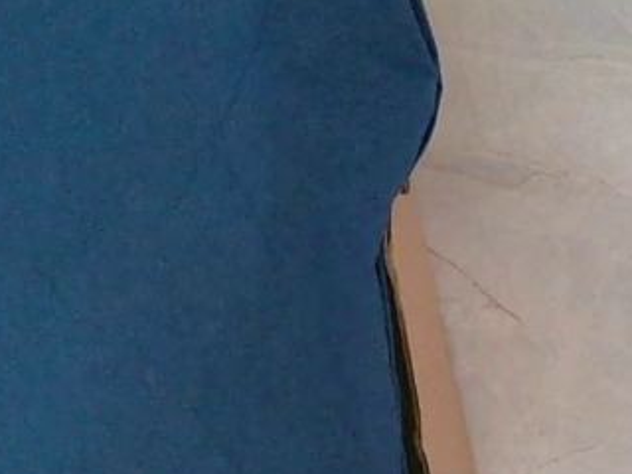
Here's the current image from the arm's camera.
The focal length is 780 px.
Estimate, in the real 3D scene, the distance from point [565, 289] to point [232, 415]. (Unit: cm) A rough figure will do.

About 7 cm.

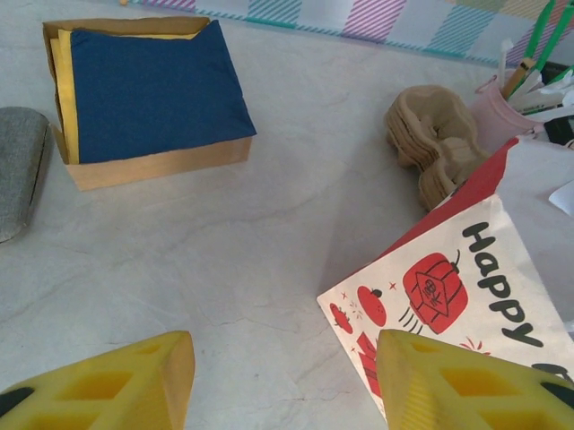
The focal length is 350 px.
Estimate, in the real 3D scene, the distance from point [143, 262] to point [530, 317]. (Unit: cm) A rough figure will do.

About 35 cm.

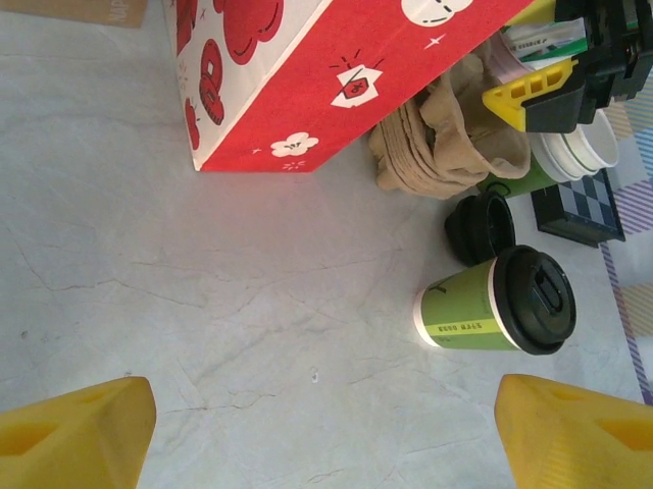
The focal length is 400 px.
Estimate, in the real 3D scene, the distance from point [416, 293] to point [139, 171]. (Unit: cm) A rough figure will do.

About 28 cm.

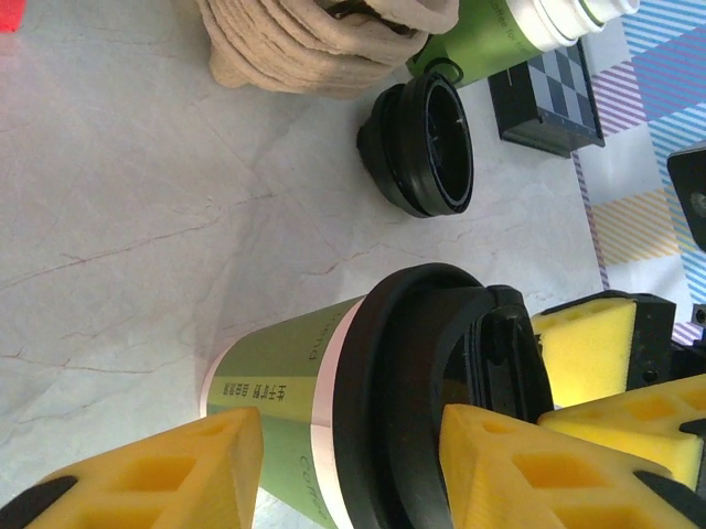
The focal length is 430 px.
Estimate, in the real 3D scene, the distance from point [387, 353] to point [459, 55]. (Unit: cm) A rough figure will do.

About 25 cm.

